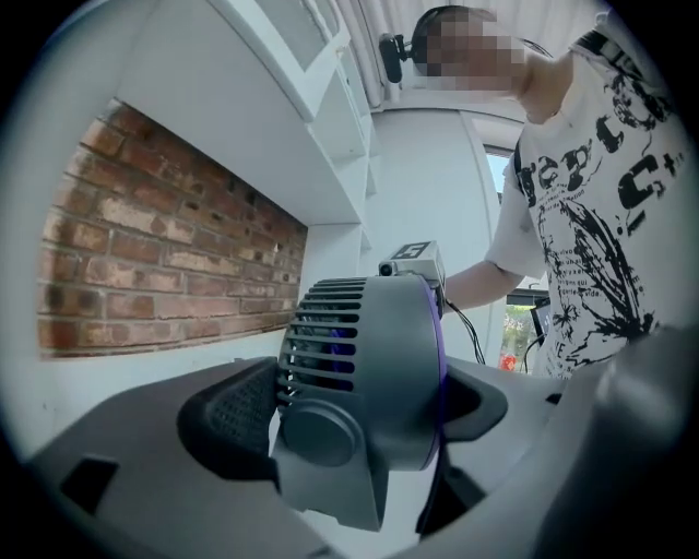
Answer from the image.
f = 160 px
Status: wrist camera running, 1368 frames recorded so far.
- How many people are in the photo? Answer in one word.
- One
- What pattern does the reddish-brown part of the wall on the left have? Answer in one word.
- Brick
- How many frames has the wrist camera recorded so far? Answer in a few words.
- 1368 frames
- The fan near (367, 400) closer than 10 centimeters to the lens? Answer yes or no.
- Yes.
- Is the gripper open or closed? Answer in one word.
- Open
